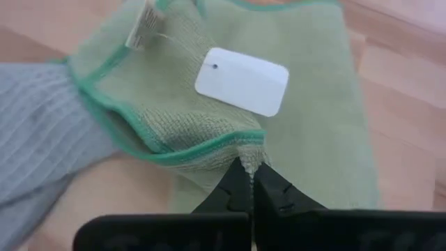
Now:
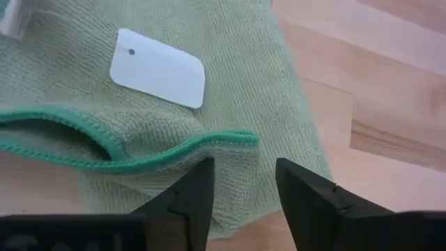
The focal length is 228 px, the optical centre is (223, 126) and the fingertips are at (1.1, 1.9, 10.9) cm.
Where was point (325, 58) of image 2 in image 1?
[408, 119]
